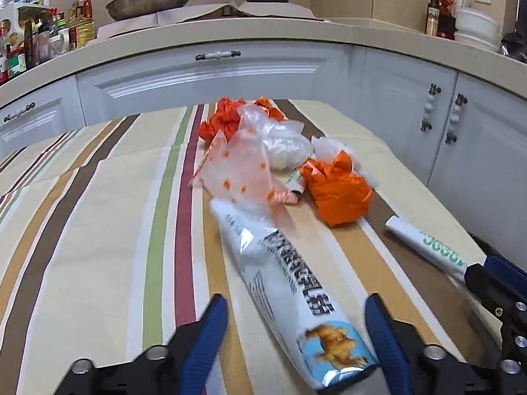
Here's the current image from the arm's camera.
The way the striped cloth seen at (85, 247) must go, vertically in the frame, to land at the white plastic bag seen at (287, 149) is up.
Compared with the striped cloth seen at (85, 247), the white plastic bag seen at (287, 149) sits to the right in the photo.
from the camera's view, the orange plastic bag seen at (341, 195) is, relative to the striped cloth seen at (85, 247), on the right.
